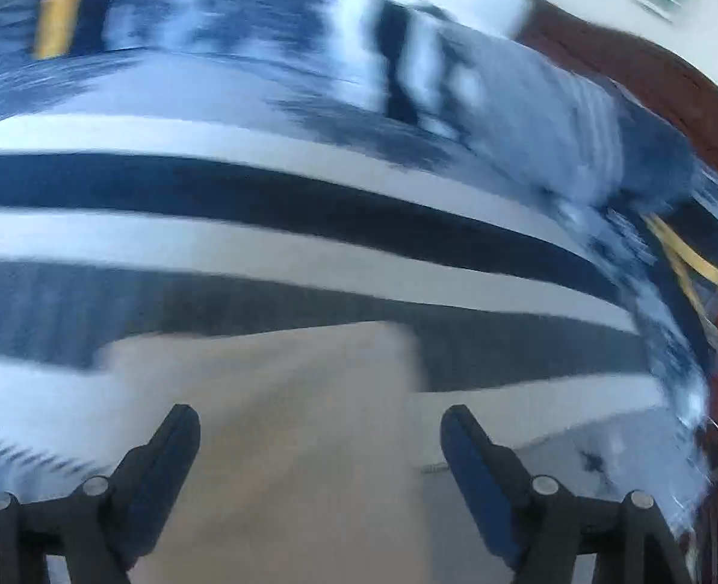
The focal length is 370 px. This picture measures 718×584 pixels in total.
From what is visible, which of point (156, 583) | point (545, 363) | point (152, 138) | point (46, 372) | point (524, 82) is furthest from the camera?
point (524, 82)

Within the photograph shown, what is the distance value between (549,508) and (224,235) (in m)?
0.34

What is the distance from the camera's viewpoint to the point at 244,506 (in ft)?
0.68

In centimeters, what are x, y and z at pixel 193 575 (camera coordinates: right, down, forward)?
(-10.0, 17.9, 16.6)

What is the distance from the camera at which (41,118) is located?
1.044 ft

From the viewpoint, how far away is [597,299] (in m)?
0.62

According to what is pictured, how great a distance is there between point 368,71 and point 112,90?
1.441 ft

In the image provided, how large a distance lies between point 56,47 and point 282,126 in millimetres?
483

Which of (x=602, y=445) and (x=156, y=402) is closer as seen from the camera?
(x=156, y=402)

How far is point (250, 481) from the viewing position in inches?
8.58

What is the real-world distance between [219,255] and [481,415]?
299mm

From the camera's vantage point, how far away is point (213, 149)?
399 mm

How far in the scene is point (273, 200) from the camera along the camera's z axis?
15.28 inches

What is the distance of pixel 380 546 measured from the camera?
0.757 ft

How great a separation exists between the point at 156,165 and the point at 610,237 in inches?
34.19

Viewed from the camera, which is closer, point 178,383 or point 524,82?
point 178,383

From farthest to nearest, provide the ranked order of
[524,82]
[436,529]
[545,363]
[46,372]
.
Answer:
1. [524,82]
2. [545,363]
3. [436,529]
4. [46,372]

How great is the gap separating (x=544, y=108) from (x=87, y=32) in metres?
0.82

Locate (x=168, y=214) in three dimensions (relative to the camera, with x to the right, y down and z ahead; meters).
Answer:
(-0.185, -0.078, 0.323)

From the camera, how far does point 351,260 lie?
1.269ft

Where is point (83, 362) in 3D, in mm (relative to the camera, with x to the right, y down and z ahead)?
(-206, 52, 219)

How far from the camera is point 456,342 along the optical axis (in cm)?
38.6
